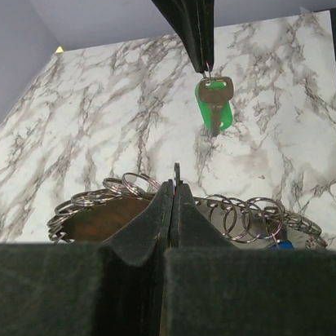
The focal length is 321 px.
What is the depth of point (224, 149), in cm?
49.0
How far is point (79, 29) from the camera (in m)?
0.87
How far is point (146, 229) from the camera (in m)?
0.09
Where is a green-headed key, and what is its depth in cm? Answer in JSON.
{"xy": [213, 109], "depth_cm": 23.1}
